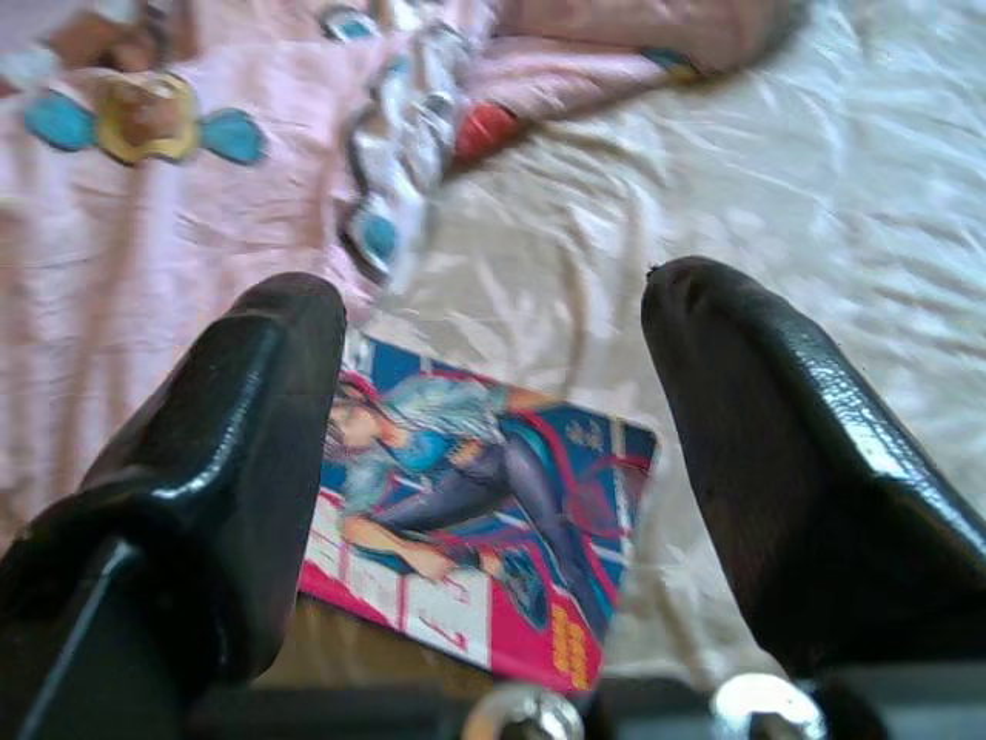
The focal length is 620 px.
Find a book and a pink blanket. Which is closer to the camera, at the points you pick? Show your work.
Book: pixel (473, 520), depth ≈ 33.4 cm
Pink blanket: pixel (293, 147), depth ≈ 41.2 cm
Comparison: 33.4 < 41.2
Closer: book
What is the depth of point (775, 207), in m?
0.49
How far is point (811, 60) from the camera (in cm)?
59.3
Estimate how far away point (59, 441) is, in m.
0.32
